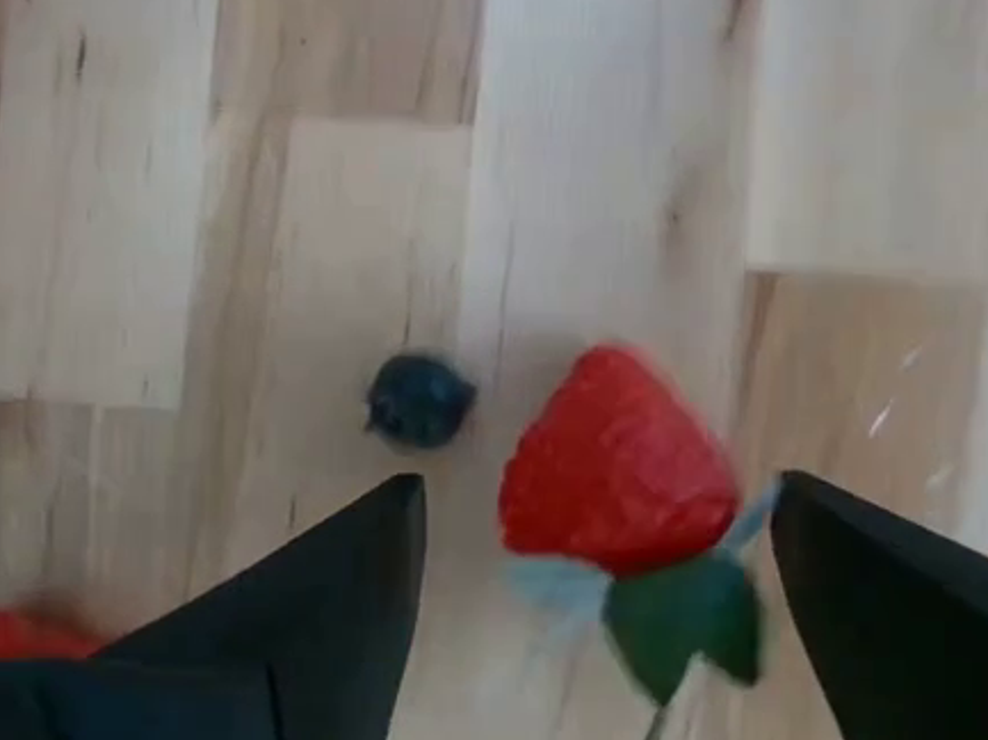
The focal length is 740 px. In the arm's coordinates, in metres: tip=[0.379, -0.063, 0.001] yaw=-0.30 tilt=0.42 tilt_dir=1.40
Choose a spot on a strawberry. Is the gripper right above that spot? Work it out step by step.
Strawberry: pixel (619, 492)
Going straight down, the gripper lands at: (608, 504)
Gap right in the image ≈ 0.001 m
Gap up in the image ≈ 0.004 m
Image right, in the arm's axes = (cos(yaw), sin(yaw)) = (cos(-0.30), sin(-0.30)) = (0.955, -0.296)
Image up, in the arm's axes = (-sin(yaw), cos(yaw)) = (0.296, 0.955)
Move = gap right · image right + gap up · image up = 0.001 · (0.955, -0.296) + 0.004 · (0.296, 0.955) = (0.002, 0.004) m
Goal = tip + move = (0.379, -0.063) + (0.002, 0.004) = (0.381, -0.059) m
Distance to move = √(0.002² + 0.004²) = 0.004 m
Lined up (within 0.02 m)? 0.004 < 0.02, so yes
